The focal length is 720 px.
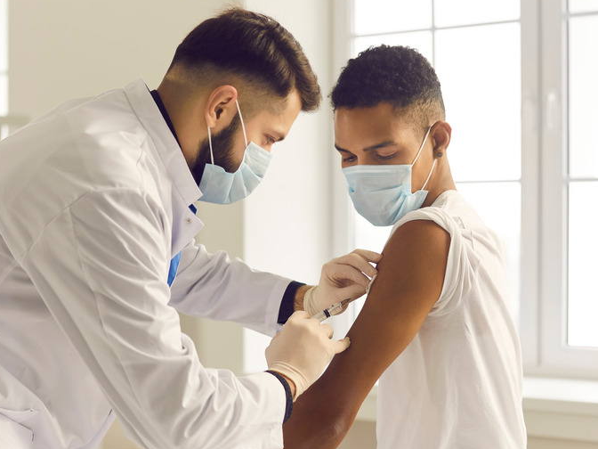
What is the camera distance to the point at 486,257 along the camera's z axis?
48.7 inches

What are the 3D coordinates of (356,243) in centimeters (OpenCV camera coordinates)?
(21, 7, 266)

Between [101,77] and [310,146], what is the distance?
30.0 inches

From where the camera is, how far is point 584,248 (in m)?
2.44

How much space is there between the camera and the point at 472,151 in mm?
2528

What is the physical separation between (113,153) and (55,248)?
157 millimetres

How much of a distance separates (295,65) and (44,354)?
2.11 ft

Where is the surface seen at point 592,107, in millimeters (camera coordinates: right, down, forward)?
(957, -383, 2430)

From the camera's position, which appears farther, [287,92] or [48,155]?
[287,92]

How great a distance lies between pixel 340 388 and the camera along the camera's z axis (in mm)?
1163

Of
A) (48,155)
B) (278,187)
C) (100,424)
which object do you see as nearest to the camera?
(48,155)

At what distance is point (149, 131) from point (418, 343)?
1.83 feet

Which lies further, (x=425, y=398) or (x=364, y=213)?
(x=364, y=213)

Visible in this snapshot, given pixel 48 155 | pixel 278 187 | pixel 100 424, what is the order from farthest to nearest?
1. pixel 278 187
2. pixel 100 424
3. pixel 48 155

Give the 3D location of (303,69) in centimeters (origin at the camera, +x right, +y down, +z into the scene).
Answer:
(1, -28, 130)

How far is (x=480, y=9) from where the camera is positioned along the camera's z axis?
252 cm

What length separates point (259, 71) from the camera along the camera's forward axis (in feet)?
4.00

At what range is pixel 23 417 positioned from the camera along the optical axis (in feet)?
3.56

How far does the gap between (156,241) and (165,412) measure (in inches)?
9.2

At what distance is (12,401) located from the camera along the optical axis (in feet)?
3.51

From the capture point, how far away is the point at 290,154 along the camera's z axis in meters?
2.44

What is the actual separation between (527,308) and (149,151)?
1734 mm

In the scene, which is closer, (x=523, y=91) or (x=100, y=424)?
(x=100, y=424)
